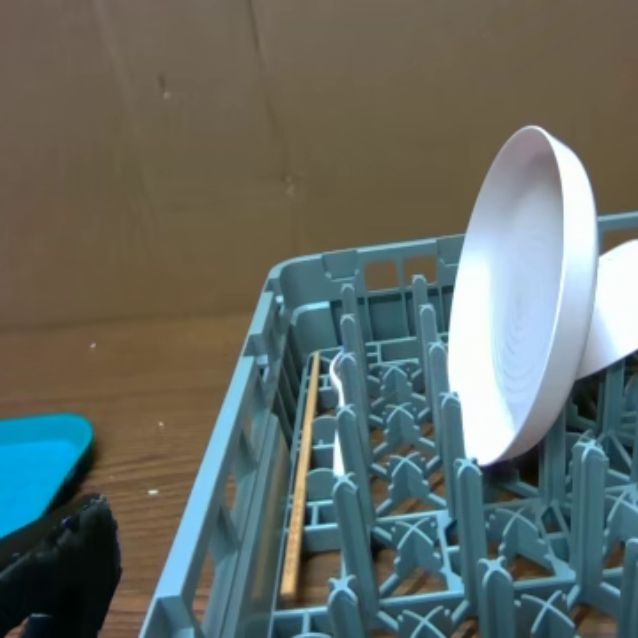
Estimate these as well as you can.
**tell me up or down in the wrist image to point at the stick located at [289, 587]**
down

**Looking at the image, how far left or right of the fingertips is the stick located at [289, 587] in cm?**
left by 4.7 cm

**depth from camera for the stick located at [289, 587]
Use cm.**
26.9 cm

